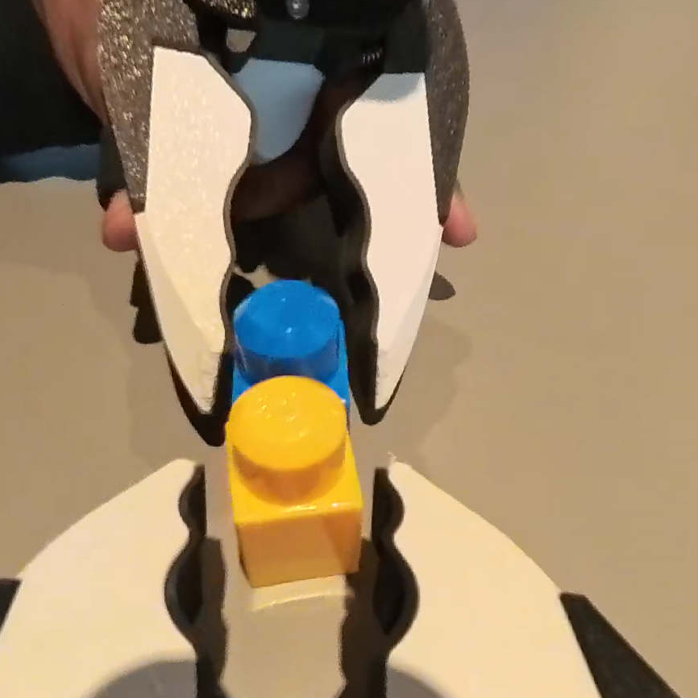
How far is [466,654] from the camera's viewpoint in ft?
0.244

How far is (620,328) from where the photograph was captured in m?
0.247

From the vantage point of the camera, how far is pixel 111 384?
0.739 feet

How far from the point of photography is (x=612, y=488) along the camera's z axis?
0.656ft

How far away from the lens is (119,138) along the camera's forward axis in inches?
7.16

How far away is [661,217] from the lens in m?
0.291

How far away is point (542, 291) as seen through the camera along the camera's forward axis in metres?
0.260

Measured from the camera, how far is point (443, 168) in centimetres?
20.9

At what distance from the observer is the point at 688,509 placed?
0.640 ft
